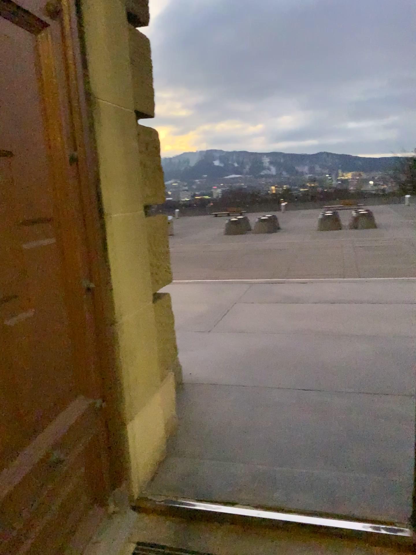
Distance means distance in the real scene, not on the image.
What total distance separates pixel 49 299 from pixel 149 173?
1193 millimetres

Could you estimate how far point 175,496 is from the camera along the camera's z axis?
2334 millimetres

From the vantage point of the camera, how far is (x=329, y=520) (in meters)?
2.12

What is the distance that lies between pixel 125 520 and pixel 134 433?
1.27 feet

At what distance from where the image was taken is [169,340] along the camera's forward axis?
2.96m

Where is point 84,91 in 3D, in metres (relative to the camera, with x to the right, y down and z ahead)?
(-0.51, -0.75, 1.91)

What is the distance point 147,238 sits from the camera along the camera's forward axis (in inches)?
101

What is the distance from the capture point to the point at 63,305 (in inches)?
67.5

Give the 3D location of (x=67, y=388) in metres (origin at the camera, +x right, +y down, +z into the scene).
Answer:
(-0.52, 0.44, 1.72)

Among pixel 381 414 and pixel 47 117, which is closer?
pixel 47 117

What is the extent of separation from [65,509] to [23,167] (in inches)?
48.1

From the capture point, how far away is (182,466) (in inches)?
103

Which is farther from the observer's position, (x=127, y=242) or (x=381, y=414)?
(x=381, y=414)

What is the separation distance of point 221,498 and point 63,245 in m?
1.49

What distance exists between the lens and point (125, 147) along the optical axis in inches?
89.6

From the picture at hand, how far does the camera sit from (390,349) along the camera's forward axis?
4.23m

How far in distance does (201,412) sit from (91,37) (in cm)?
244

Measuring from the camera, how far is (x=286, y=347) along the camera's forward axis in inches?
175

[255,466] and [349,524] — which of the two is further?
[255,466]

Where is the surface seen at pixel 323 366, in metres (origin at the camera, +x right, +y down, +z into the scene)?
(0.99, 0.81, 3.93)

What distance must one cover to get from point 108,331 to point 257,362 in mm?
2313

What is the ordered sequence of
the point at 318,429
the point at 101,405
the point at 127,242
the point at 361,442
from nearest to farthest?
1. the point at 101,405
2. the point at 127,242
3. the point at 361,442
4. the point at 318,429

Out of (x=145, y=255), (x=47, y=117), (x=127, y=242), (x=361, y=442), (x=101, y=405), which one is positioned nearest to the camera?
(x=47, y=117)
